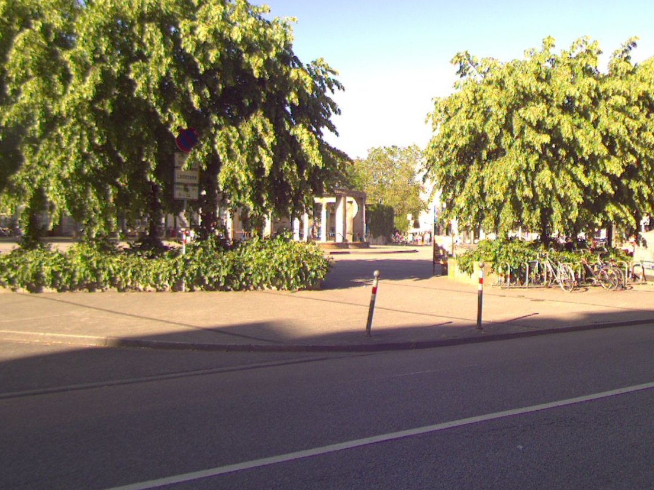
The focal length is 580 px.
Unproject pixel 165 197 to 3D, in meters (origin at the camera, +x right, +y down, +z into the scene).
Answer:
(-3.97, -1.16, 15.13)

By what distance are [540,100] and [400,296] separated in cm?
669

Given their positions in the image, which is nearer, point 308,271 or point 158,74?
point 158,74

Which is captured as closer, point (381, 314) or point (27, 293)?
point (381, 314)

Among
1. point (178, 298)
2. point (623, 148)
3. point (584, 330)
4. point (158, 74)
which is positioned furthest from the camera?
point (623, 148)

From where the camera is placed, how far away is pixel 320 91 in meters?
15.0

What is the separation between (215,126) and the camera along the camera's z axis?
1350cm

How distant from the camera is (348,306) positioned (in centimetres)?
1128

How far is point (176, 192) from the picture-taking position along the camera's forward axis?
13.9 metres

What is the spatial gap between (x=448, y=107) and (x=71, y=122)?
32.0 feet

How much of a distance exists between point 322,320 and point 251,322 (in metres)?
1.13

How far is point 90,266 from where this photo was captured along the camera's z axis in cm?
1372

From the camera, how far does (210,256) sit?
1399 cm

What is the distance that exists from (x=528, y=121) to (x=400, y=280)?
5449 mm

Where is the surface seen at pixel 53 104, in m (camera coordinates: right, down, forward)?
(-5.13, -2.58, 11.74)

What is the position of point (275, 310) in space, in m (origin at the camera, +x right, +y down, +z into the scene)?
(-0.89, 1.13, 10.68)

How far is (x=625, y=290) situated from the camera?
13.9m

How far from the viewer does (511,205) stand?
51.6 feet

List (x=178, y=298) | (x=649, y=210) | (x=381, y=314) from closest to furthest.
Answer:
1. (x=381, y=314)
2. (x=178, y=298)
3. (x=649, y=210)

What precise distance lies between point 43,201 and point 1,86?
7.94 ft

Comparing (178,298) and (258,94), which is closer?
(178,298)

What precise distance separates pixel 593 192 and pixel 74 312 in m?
13.7

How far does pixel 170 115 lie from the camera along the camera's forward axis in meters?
13.0
